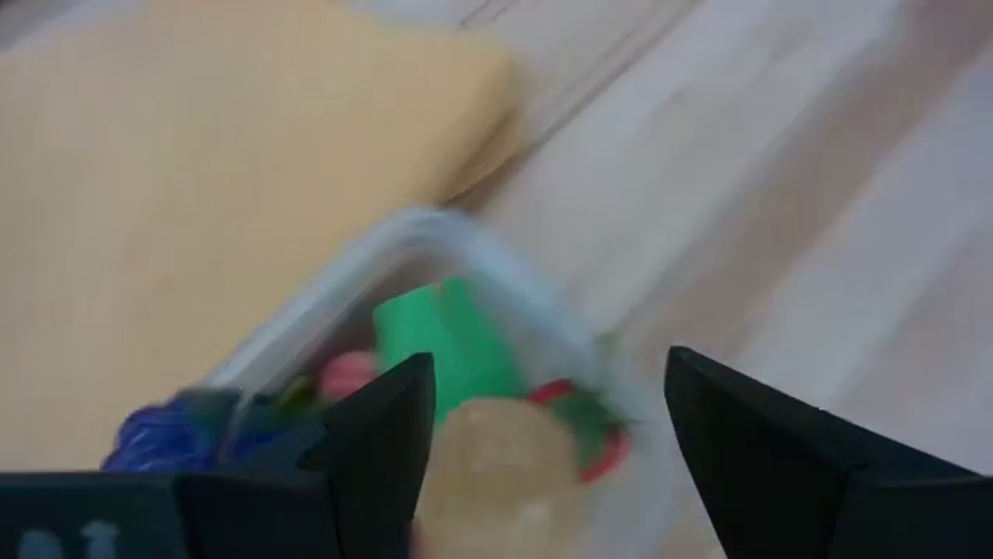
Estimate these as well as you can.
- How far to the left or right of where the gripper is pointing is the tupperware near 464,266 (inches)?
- 0.9 inches to the left or so.
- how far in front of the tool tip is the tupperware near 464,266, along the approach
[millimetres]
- About 59 millimetres.
